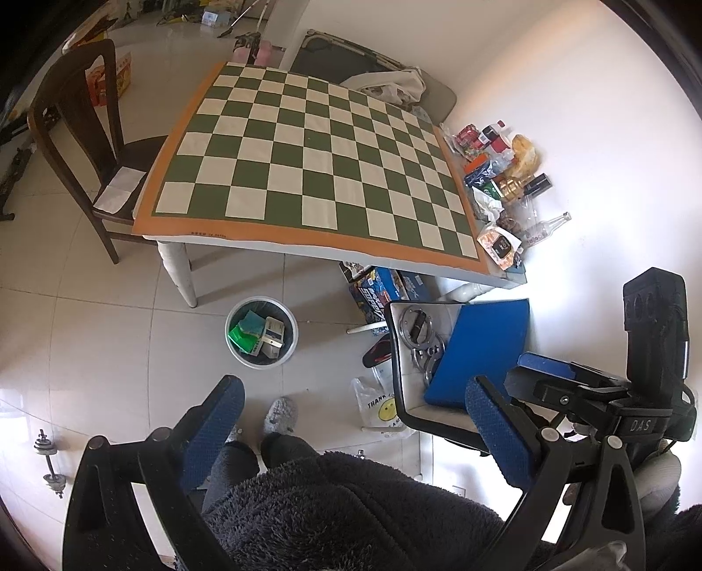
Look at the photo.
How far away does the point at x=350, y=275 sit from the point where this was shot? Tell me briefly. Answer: 134.2 centimetres from the camera.
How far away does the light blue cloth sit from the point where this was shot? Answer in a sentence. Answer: No light blue cloth in view, so I can't say.
